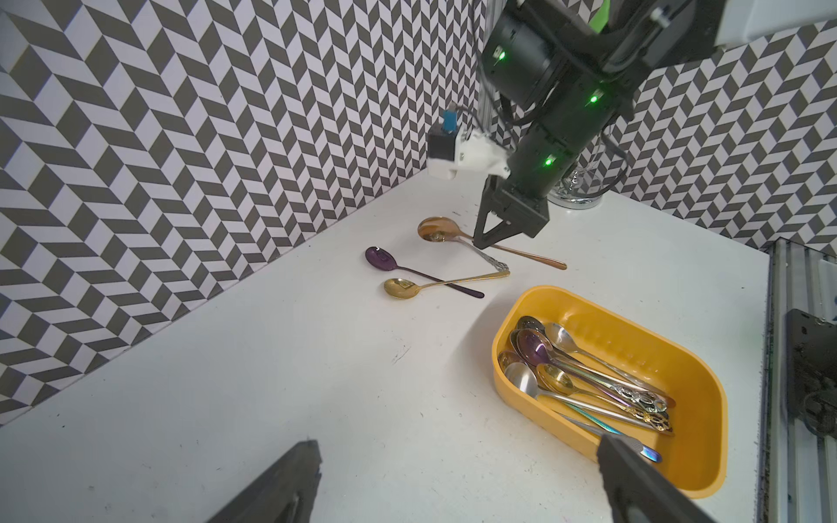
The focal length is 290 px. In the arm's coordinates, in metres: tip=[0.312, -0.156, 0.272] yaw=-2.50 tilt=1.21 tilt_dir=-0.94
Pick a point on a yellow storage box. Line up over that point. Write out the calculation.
Yellow storage box: at (635, 345)
Where the gripper would land: below the image
Offset right in the image ~ 0.257 m
Offset up in the image ~ 0.166 m
Image right, in the arm's axes = (cos(yaw), sin(yaw)) = (cos(-2.50), sin(-2.50)) = (-0.801, -0.598)
Image up, in the arm's axes = (-sin(yaw), cos(yaw)) = (0.598, -0.801)
Move = offset right * image right + offset up * image up = 0.257 * (-0.801, -0.598) + 0.166 * (0.598, -0.801) = (-0.107, -0.287) m
New position = tip + move = (0.312, -0.156) + (-0.107, -0.287) = (0.205, -0.443) m
Length of the move = sqrt((-0.107)**2 + (-0.287)**2) = 0.306 m
Lined up before the move (within 0.02 m)? 0.306 >= 0.02, so no
